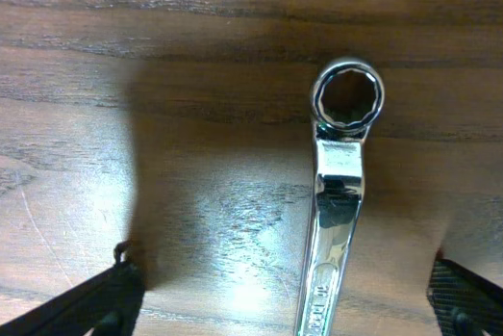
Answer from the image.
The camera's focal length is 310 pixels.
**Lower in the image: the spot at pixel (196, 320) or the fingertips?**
the spot at pixel (196, 320)

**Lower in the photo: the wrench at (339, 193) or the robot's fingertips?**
the robot's fingertips

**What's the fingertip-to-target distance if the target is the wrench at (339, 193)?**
roughly 42 mm

